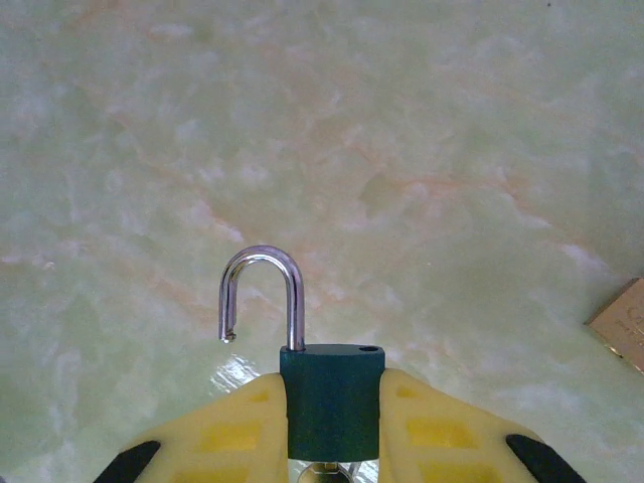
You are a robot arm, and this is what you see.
Q1. Which has the larger distance to the camera, the spot at pixel (79, 345) or the spot at pixel (554, 113)?
A1. The spot at pixel (79, 345).

Q2. Quick one: depth of the spot at pixel (383, 341)? No need to be exact.
A2. 7 in.

Q3. Find the depth of the spot at pixel (493, 397). No need to be exact.
A3. 6 in.

Q4. i need the depth for the spot at pixel (486, 77)
No need to be exact.
A4. 7 in.

